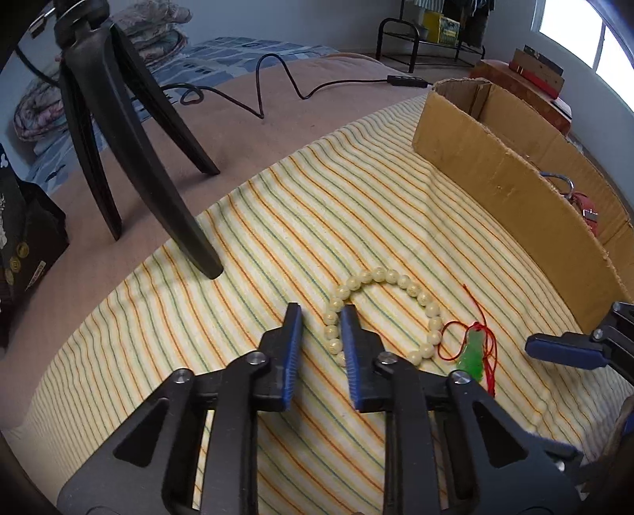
<question>the point at (412,178) further from lens than the point at (353,353)</question>
<answer>yes</answer>
<question>depth from camera for the point at (115,180)
[cm] No need to be exact. Just the number.</question>
<answer>19</answer>
<question>Report the depth value at the point at (461,68). [cm] No need to be exact. Just the number.</question>
<answer>160</answer>
<question>dist the point at (300,393) to the point at (252,289)? [cm] No need to be exact. Just the number.</question>
<answer>6</answer>
<question>how far apart the point at (115,180) and the point at (353,353)
[cm] No need to be exact. Just the number.</question>
<answer>28</answer>
